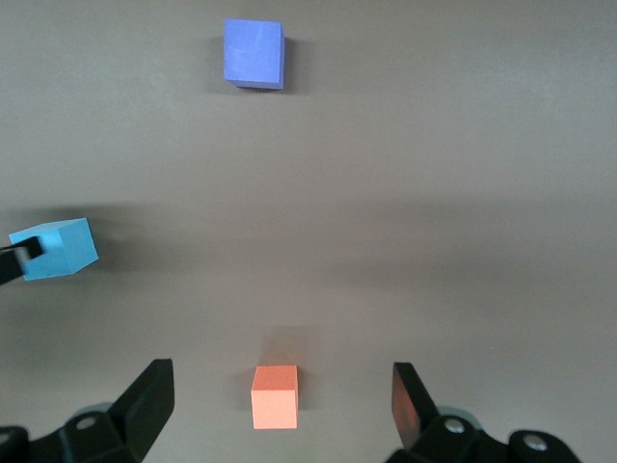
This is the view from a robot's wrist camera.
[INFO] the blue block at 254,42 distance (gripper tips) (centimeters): 34.9
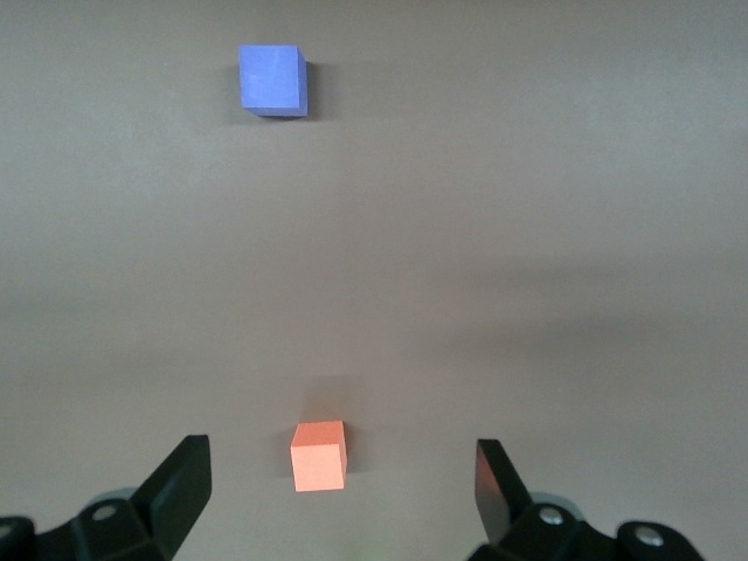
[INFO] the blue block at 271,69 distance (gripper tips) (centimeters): 41.4
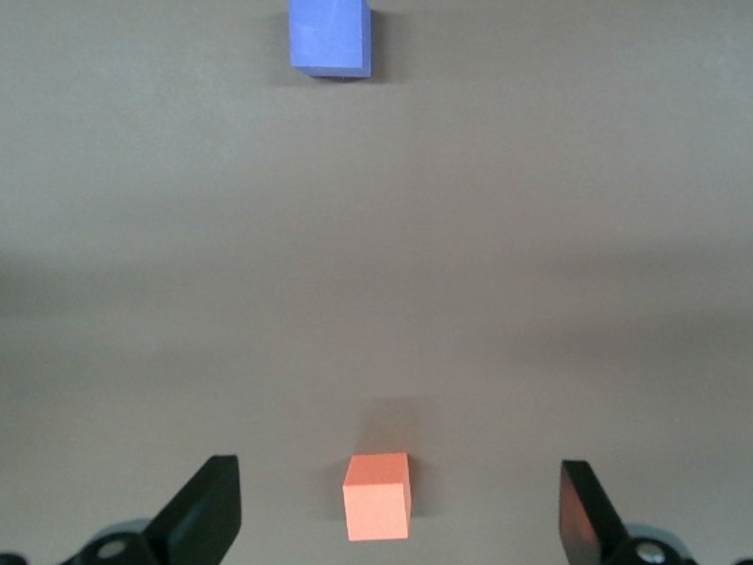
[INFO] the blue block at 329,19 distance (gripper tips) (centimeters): 39.3
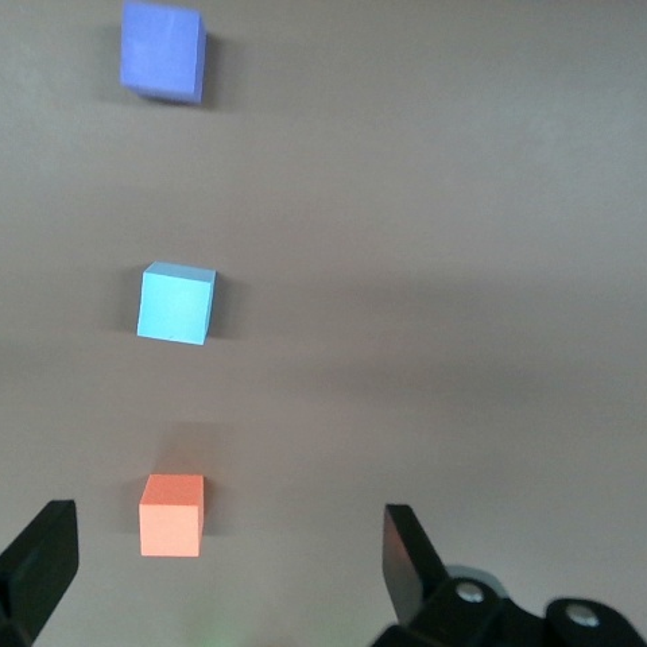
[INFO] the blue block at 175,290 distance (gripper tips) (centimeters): 32.7
